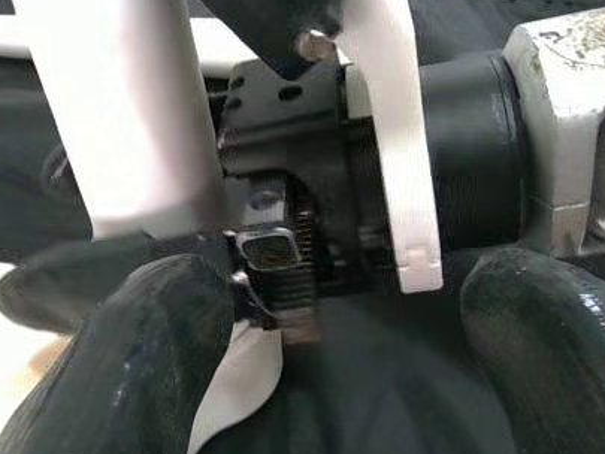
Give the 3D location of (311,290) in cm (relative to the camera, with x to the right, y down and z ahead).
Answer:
(0.2, 1.4, 12.8)

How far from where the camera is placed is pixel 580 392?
0.214 feet

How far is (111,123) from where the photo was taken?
0.12m

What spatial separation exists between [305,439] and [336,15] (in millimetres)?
119

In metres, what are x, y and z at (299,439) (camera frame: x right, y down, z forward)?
(-0.001, 0.061, 0.169)

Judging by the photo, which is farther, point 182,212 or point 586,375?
point 182,212

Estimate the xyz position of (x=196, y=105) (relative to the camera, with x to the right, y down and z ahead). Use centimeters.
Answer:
(-2.4, -2.7, 13.3)

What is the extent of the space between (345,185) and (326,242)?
1.4cm

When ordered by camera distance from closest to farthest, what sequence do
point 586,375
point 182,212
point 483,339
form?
1. point 586,375
2. point 483,339
3. point 182,212

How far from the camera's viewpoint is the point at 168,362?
0.08 m

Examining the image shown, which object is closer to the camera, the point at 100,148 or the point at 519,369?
the point at 519,369

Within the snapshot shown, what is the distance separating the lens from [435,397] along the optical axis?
0.17 metres

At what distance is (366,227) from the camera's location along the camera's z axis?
127 mm

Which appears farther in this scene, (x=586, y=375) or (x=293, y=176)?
(x=293, y=176)

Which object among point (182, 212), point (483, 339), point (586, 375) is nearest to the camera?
point (586, 375)

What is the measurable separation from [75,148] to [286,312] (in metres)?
0.06

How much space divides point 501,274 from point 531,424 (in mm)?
23

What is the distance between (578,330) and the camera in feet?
0.23

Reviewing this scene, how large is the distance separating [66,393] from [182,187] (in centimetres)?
7.7

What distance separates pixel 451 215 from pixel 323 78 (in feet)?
0.13

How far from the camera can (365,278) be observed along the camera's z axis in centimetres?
13.5

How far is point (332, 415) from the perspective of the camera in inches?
6.86

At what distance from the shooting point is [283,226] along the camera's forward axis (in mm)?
112
